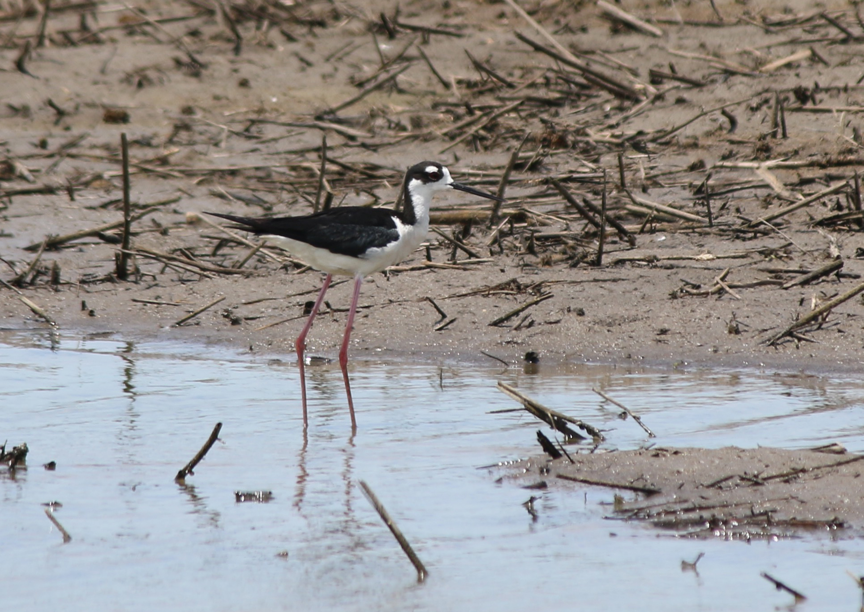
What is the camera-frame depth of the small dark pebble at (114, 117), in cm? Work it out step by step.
Opposite edges: (102, 115), (130, 116)
True size across the view ≈ 25.8 cm
Size in pixels = √((130 - 102)² + (116 - 115)²) = 28 px
Focal length ≈ 2400 px
Distance = focal length · true size / size in pixels = 2400 · 25.8 / 28 = 2211.4 cm
